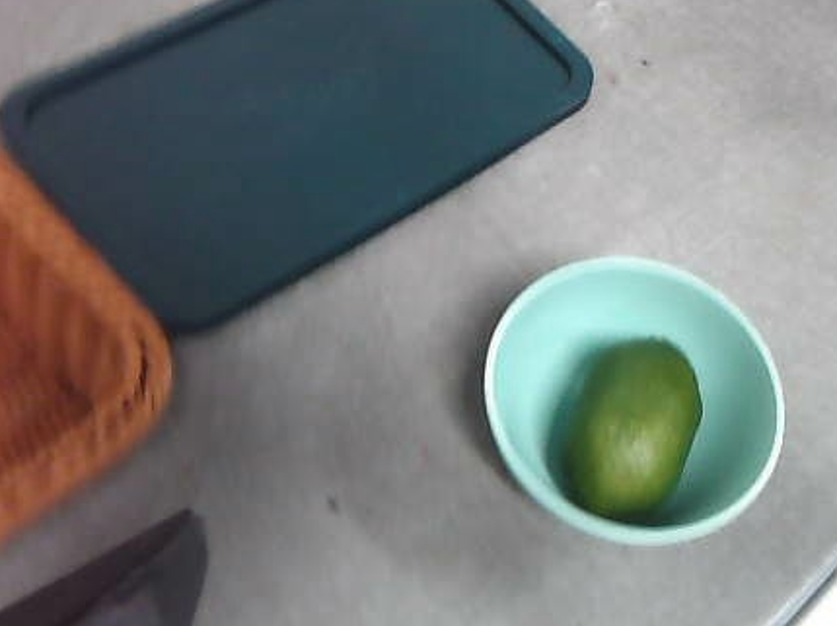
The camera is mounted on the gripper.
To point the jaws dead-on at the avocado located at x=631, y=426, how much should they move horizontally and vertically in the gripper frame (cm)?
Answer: It's 3.7 cm to the right and 9.2 cm down.
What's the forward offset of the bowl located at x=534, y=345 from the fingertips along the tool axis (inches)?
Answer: Around 9.9 in to go.
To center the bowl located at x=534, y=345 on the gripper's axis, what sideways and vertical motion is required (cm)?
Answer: In gripper coordinates, pointing the fingers straight at the bowl located at x=534, y=345 calls for a shift of 0.2 cm to the left and 7.5 cm down.
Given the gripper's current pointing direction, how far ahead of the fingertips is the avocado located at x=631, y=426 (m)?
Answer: 0.209 m more.
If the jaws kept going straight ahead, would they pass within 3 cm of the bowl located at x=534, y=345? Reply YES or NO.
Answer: NO
